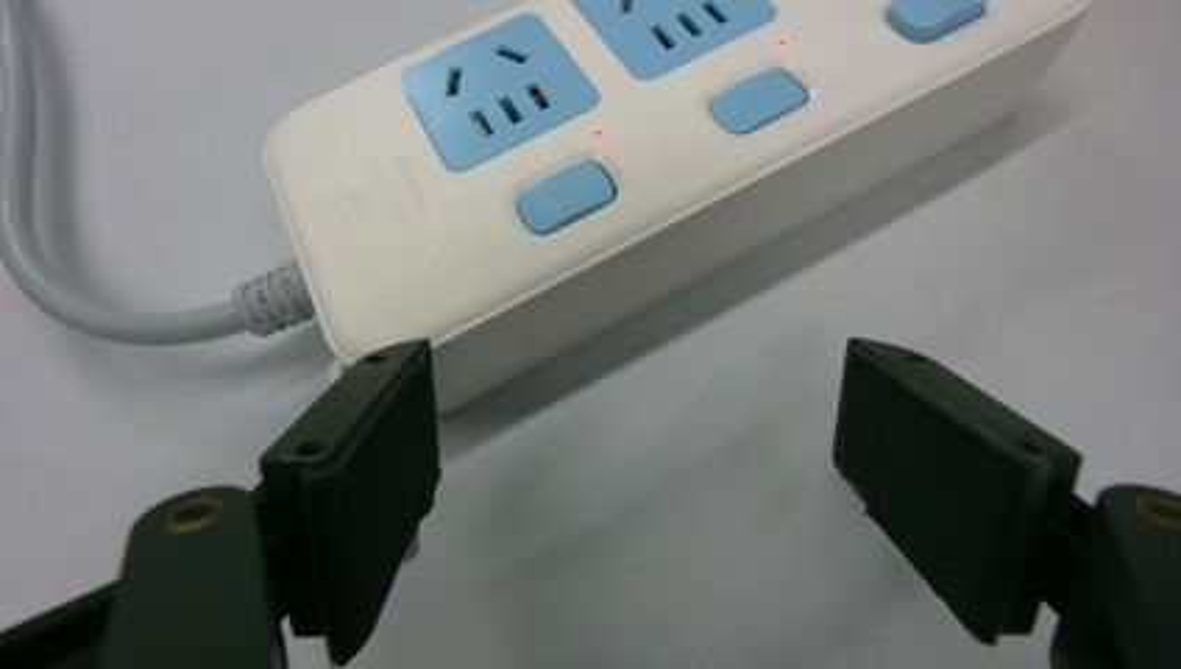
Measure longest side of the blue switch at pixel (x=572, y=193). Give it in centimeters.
1.8 cm
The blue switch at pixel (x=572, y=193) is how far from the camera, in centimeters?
11.4 cm
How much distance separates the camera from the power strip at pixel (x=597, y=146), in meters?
0.118 m
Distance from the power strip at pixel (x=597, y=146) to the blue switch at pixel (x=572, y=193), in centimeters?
1.2 cm
